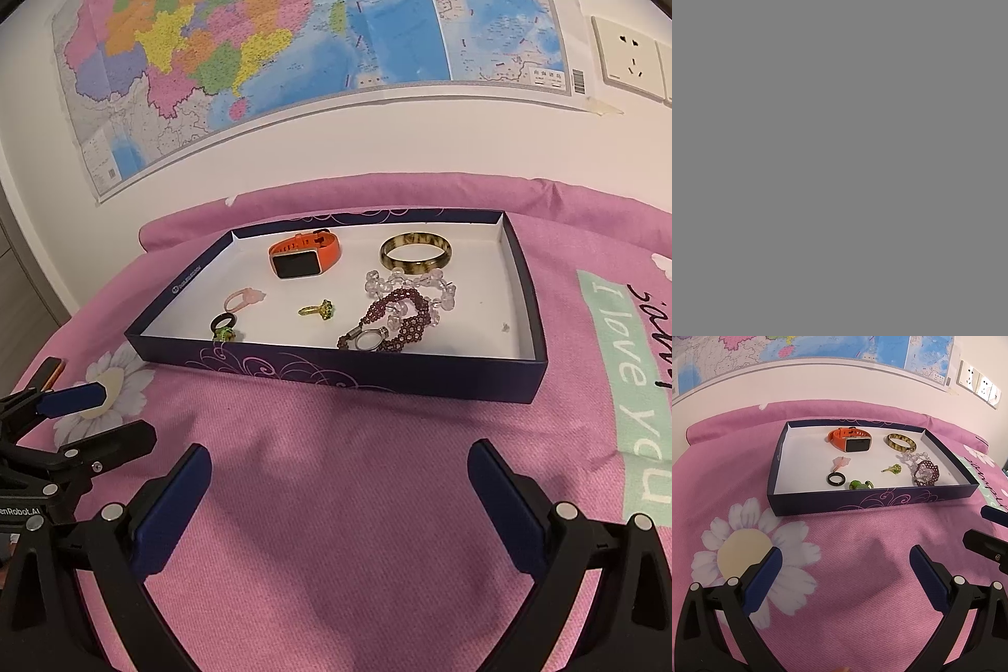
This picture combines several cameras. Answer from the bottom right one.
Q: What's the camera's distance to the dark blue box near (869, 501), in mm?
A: Approx. 161 millimeters
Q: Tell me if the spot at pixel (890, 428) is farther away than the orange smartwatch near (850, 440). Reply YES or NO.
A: YES
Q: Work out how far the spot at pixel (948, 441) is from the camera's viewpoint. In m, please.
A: Approx. 0.327 meters
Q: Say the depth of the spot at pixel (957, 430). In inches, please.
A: Approx. 14.4 inches
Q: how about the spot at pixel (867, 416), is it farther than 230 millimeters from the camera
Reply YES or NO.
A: YES
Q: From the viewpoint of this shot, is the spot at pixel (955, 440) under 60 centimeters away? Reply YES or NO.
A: YES
